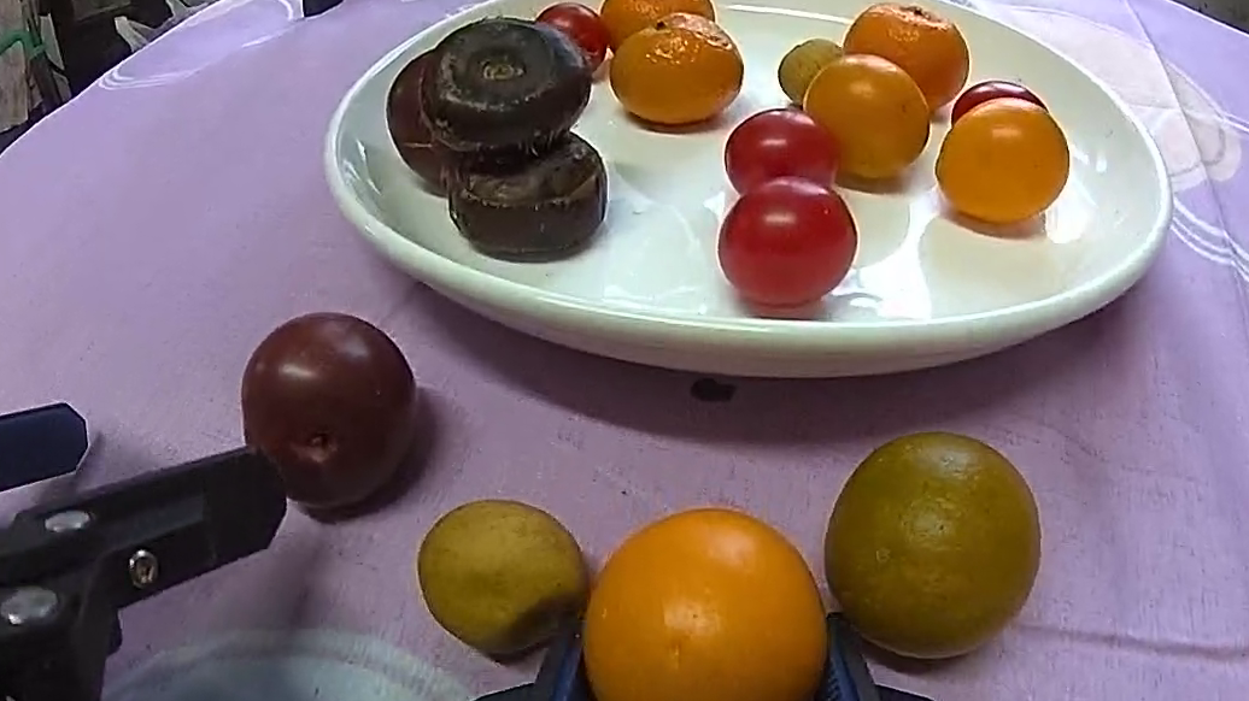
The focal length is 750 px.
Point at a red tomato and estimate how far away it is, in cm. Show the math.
Location: (786, 243)
Edges: (719, 243), (856, 243)
Apparent size = 856 - 719 = 137 px
Real size ~ 3.0 cm
Distance from the camera = focal length * real size / apparent size = 750 * 3.0 / 137 = 16.4 cm
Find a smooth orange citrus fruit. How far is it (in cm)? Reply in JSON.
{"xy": [705, 613], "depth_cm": 9.9}
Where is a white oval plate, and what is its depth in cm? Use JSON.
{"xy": [933, 292], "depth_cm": 17.8}
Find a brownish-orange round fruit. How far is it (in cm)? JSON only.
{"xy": [679, 69], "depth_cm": 21.2}
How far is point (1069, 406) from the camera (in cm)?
16.3
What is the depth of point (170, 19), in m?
0.860
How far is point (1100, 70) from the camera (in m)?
0.275
